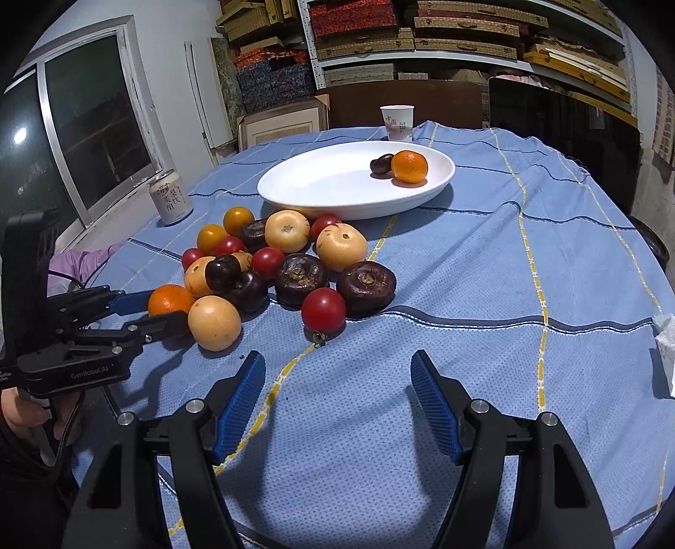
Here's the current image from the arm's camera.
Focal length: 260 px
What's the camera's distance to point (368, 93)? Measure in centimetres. around 109cm
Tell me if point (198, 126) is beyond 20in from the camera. yep
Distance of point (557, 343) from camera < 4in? nope
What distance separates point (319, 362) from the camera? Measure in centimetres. around 16cm
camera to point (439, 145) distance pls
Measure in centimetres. around 45cm
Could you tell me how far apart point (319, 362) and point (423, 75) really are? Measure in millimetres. around 1478mm
